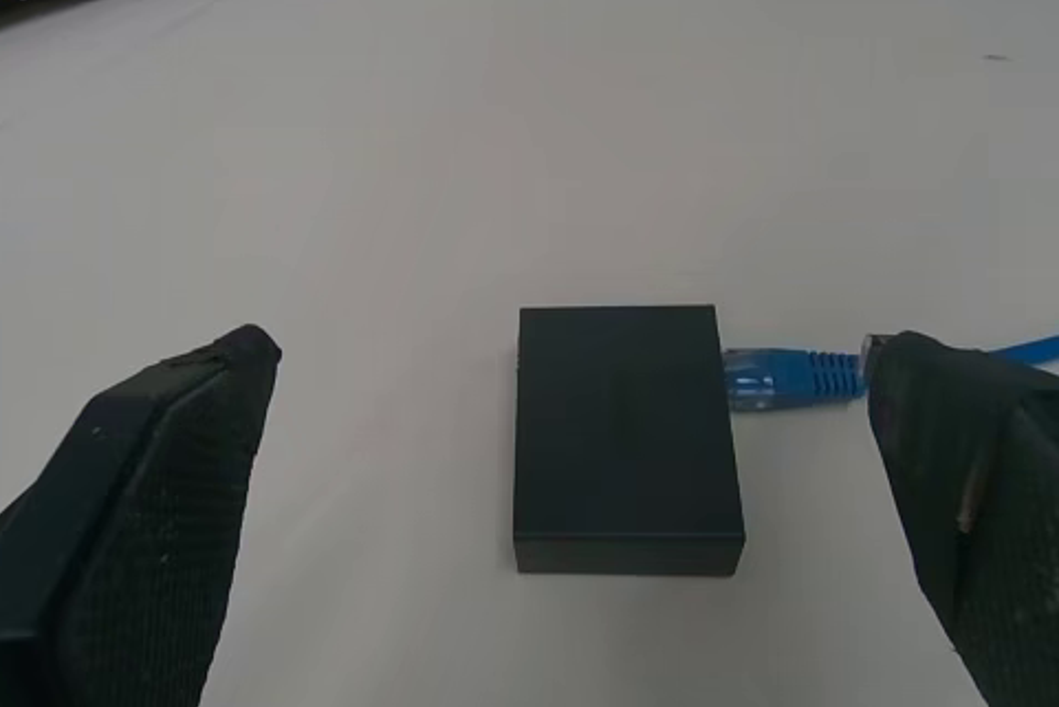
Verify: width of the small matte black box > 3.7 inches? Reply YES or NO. NO
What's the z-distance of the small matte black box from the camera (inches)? 6.9 inches
